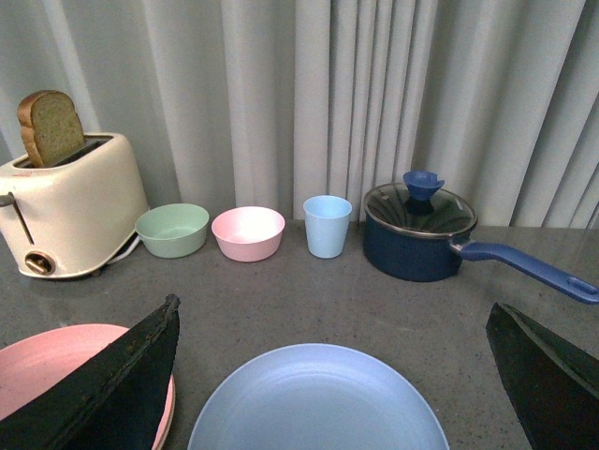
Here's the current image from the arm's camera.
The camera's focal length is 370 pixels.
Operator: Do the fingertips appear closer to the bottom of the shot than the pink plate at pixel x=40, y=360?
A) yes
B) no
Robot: B)
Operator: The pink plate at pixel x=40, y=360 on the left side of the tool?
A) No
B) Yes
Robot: B)
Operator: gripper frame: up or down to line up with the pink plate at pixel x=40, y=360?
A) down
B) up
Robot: A)
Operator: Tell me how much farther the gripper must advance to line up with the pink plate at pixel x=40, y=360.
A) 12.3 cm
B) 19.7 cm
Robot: B)
